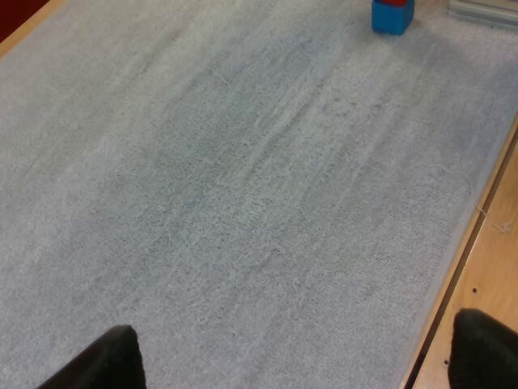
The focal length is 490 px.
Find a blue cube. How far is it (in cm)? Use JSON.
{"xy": [391, 19], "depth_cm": 59.5}
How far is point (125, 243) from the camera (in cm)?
49.9
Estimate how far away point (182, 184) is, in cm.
53.0
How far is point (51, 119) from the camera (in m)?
0.62
